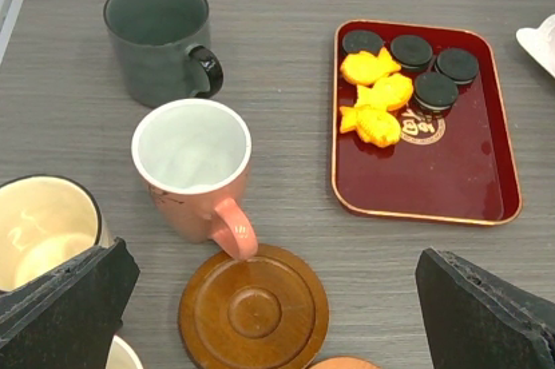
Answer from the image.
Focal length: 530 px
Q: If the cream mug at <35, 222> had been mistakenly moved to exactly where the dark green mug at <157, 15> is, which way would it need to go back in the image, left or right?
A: left
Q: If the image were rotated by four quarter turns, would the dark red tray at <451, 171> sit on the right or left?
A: right
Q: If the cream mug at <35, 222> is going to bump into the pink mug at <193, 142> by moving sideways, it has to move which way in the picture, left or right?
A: right
